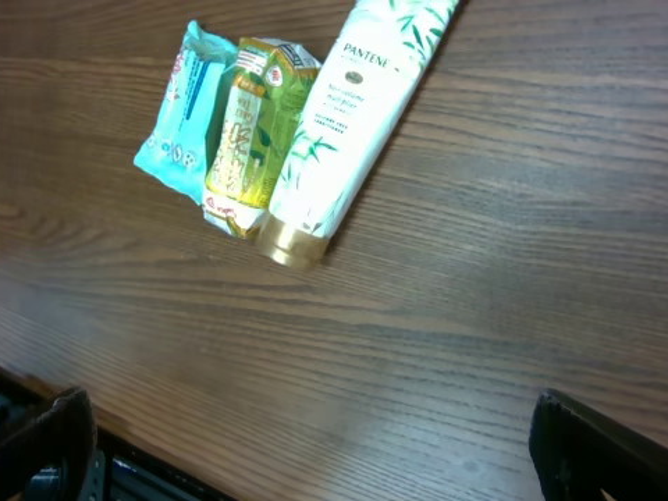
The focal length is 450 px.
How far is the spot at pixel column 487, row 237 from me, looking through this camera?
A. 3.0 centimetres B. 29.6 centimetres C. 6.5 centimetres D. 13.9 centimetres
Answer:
B
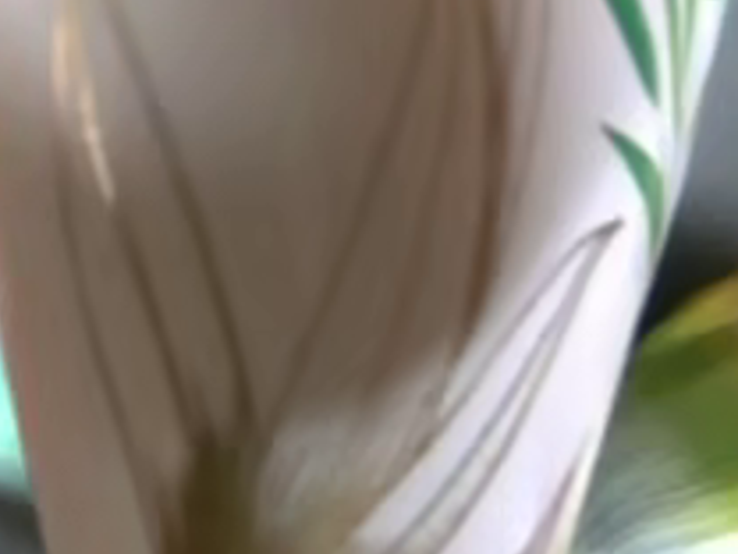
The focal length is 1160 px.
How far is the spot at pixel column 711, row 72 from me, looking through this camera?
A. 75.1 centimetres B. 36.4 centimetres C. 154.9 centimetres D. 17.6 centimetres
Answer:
D
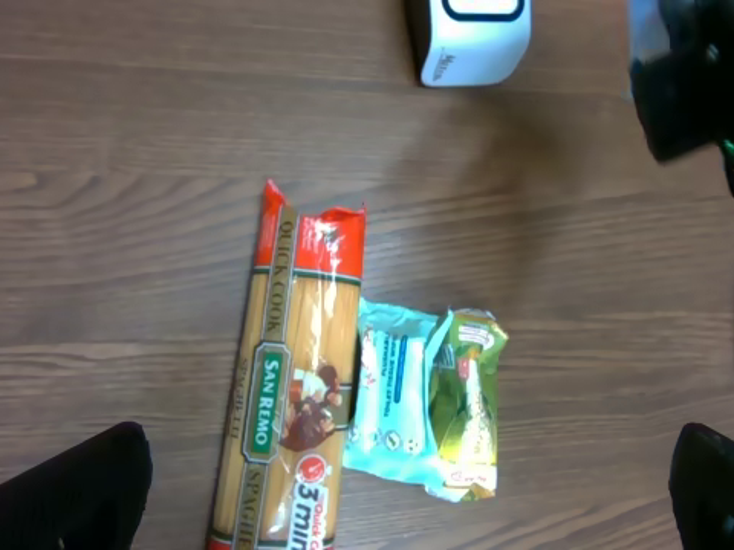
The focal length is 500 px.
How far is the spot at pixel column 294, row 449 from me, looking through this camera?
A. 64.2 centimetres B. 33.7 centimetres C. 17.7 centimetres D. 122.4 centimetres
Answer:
B
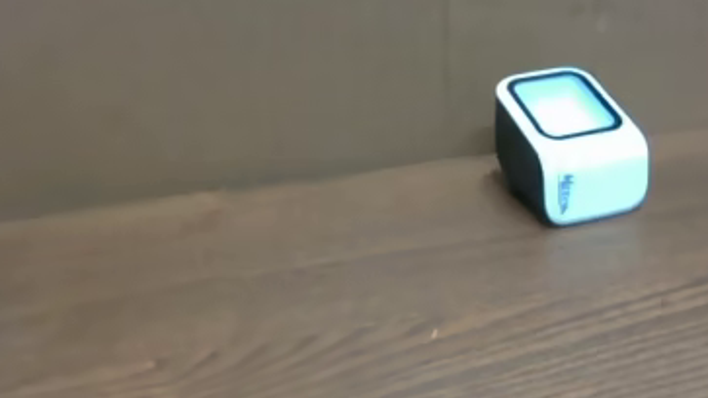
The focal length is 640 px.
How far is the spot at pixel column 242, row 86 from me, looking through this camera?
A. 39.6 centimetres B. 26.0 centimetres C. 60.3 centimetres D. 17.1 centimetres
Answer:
C
